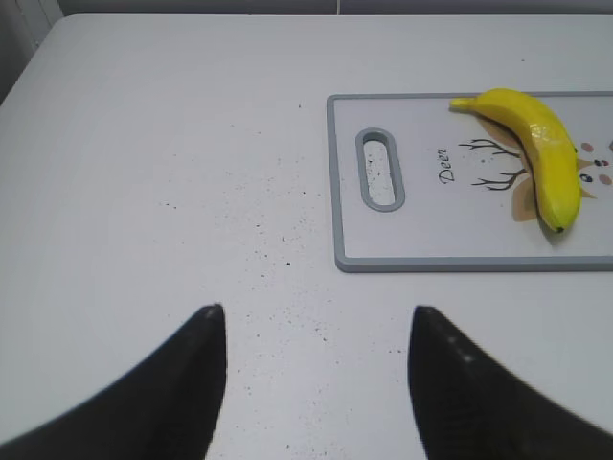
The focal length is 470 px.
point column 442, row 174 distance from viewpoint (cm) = 45.2
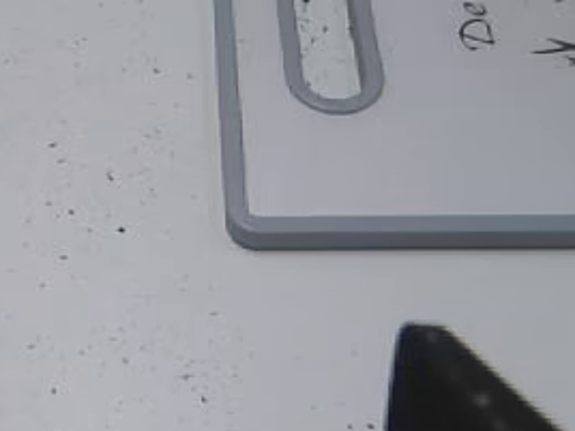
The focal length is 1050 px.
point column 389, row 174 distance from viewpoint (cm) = 41.2
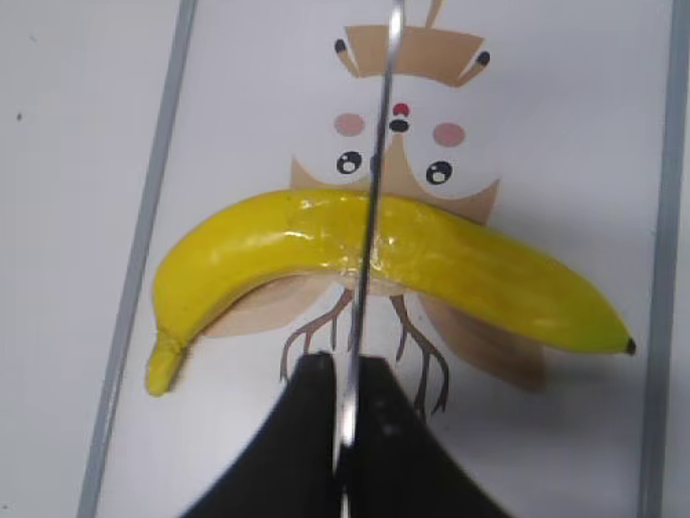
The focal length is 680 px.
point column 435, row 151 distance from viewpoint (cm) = 27.9
